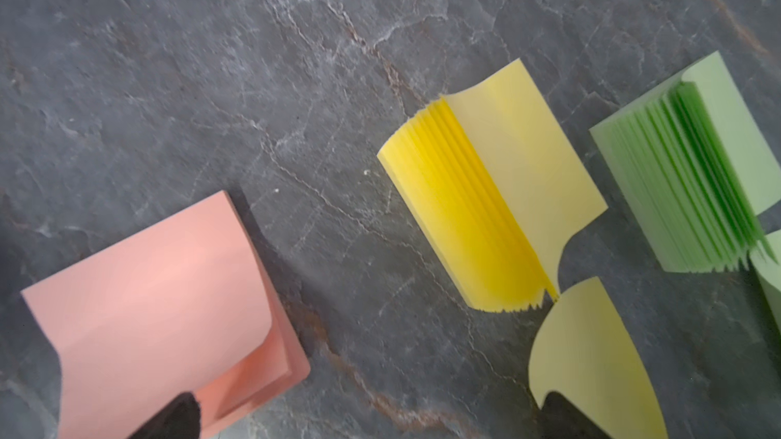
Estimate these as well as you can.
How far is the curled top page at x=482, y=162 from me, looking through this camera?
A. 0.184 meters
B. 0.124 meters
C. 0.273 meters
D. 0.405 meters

B

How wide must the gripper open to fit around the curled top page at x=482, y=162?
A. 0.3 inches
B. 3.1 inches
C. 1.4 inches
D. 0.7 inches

B

